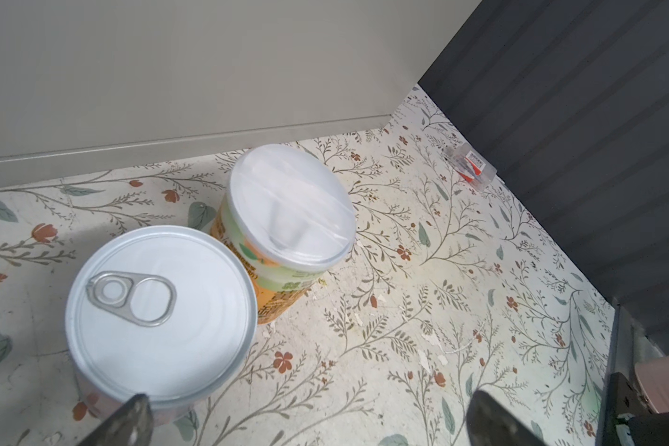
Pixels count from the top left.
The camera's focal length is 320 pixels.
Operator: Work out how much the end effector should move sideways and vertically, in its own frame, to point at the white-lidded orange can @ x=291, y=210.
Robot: Left by 0.3 in and up by 0.9 in
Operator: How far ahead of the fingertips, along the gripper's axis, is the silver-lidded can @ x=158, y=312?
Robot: 1.8 in
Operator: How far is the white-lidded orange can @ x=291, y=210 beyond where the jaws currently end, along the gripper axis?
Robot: 3.5 in
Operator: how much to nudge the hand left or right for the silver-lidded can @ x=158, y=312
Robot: Left by 2.4 in
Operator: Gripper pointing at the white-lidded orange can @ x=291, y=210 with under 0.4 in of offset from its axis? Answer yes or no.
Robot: No
